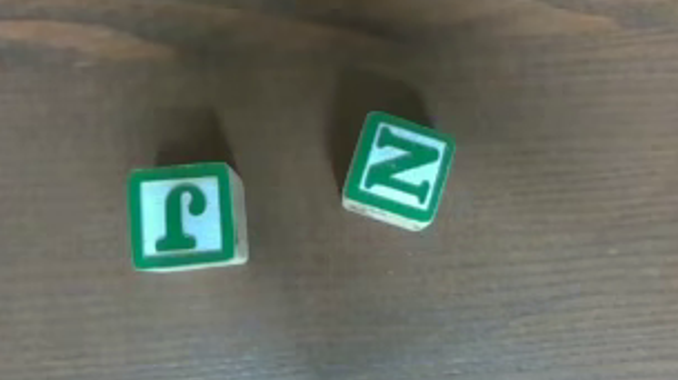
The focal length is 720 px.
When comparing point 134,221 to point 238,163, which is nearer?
point 134,221

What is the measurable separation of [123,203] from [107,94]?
0.124ft

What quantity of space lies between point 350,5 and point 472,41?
0.046m

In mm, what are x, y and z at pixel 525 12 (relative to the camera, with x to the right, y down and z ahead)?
(69, -66, 262)

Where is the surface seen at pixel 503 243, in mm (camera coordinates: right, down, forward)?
(59, 19, 251)

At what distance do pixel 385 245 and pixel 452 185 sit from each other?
0.104 ft

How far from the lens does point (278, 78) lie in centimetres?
26.0

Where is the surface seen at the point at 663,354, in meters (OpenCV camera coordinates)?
(0.116, 0.059, 0.245)

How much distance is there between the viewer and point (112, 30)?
263 mm

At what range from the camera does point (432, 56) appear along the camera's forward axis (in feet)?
0.853

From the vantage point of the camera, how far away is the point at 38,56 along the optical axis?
0.859ft

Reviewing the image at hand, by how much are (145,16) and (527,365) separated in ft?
0.591

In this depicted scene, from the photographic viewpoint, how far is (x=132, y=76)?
10.25 inches

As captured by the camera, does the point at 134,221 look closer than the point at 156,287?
Yes

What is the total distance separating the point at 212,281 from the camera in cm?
25.1

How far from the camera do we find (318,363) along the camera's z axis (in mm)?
247

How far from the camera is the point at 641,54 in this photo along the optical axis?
259 mm

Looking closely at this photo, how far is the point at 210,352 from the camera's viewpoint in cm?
24.8

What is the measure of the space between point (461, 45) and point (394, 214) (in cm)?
7.6

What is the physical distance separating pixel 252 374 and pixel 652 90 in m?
0.176
